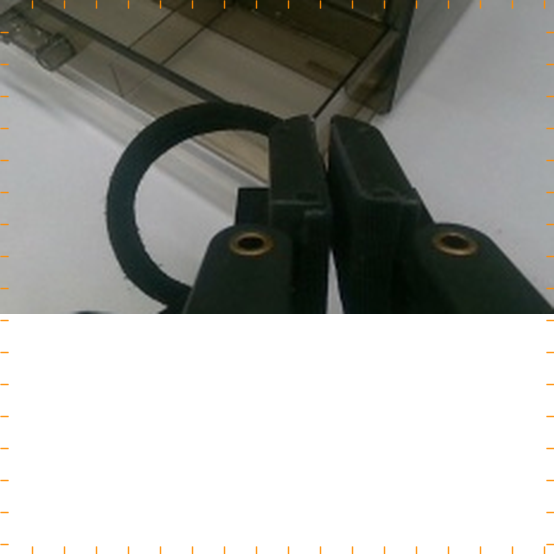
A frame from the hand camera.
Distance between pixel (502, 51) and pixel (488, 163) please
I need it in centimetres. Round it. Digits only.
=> 6
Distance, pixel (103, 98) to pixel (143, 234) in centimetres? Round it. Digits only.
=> 6
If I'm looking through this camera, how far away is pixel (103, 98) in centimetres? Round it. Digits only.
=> 18
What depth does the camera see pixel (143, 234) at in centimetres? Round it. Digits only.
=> 15
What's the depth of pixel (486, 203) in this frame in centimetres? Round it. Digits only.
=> 16
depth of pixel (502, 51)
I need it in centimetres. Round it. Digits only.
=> 20
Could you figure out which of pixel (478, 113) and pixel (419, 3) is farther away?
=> pixel (478, 113)
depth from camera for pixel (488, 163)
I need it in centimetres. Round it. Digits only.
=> 17
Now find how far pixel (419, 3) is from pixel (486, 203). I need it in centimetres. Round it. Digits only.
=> 6
